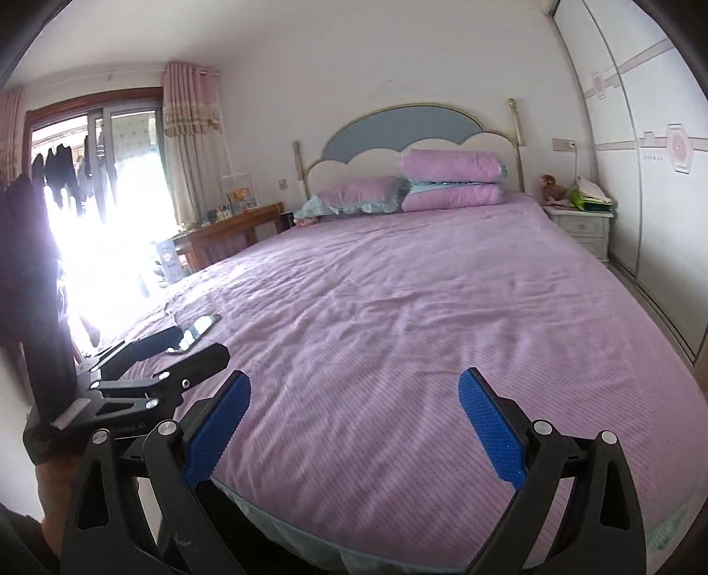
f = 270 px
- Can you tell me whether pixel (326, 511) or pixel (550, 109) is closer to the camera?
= pixel (326, 511)
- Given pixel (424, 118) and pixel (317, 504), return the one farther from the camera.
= pixel (424, 118)
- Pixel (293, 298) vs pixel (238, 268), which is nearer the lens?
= pixel (293, 298)
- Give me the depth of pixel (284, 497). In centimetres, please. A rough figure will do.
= 18
